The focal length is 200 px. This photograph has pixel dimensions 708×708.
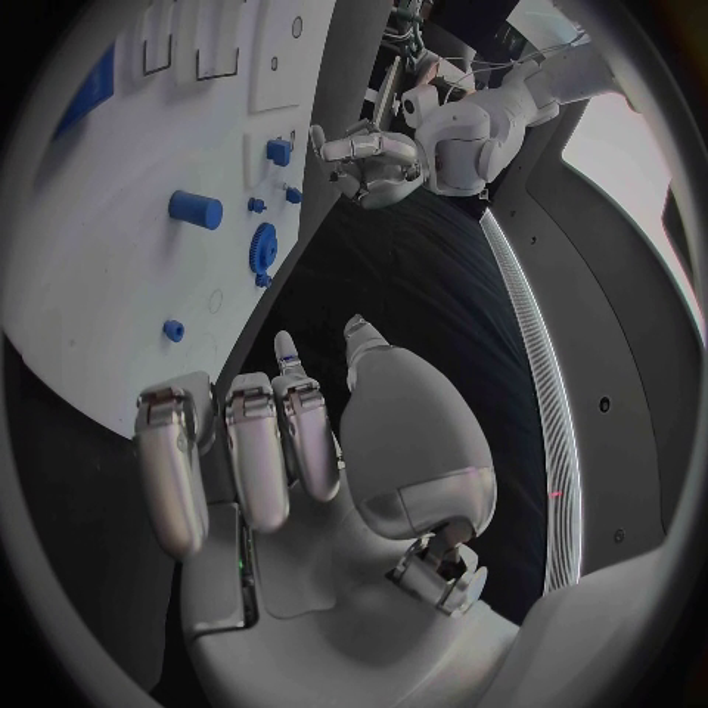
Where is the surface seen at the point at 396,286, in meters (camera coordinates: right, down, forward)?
(0.264, -0.291, 1.050)

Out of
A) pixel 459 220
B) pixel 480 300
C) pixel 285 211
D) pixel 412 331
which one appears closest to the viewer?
pixel 285 211

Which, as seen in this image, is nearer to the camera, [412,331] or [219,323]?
[219,323]

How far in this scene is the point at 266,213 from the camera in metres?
0.23

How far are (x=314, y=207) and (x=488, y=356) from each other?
1207 mm

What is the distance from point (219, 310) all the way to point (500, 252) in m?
2.92

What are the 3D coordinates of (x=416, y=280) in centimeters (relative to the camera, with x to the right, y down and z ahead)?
(41.4, -34.8, 113.0)

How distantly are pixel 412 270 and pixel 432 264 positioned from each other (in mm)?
241

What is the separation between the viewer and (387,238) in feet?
4.02

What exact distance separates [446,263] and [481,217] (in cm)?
211.8

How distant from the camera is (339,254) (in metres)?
1.02

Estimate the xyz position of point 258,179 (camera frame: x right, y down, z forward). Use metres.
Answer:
(-0.098, -0.154, 0.176)

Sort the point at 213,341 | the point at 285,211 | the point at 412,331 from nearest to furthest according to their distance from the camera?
the point at 213,341
the point at 285,211
the point at 412,331

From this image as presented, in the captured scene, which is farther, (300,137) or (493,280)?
(493,280)

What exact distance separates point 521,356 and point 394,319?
1.21 metres

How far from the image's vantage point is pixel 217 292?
0.19m

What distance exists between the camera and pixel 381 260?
1106 mm

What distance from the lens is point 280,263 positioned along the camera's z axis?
359 mm

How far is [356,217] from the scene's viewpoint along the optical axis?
1.22 metres

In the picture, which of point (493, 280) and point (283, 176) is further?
point (493, 280)

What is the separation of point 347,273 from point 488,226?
272.9cm

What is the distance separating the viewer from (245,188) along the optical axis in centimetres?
16.9

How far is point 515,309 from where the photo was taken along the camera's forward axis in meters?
1.54
